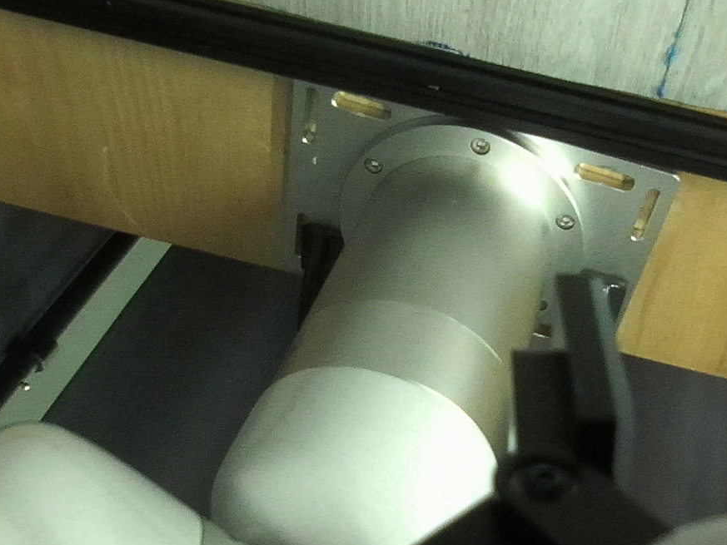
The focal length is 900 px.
what is distance between pixel 588,180 and pixel 607,290
(Unit: millimeters) Format: JSON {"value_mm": 60}
How far is pixel 510,91 away from pixel 586,170? (Unit: millimeters) Format: JSON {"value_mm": 55}
Is pixel 607,290 in excess of 200 mm from the lens? Format: JSON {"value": true}
What's the range from the camera to pixel 588,180? (Unit: millimeters) Format: JSON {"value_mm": 423}
What depth would a depth sensor at the camera report for pixel 497,136? (Unit: millimeters) Format: JSON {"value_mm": 414}
From where this photo was taken, how far away is pixel 59,418? (Unit: millimeters) Format: JSON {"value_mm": 243}
Quick one: depth of pixel 586,170? (Unit: millimeters) Format: JSON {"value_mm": 421}
Is it the case that pixel 425,314 lies farther from the camera than pixel 510,91? Format: JSON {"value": false}
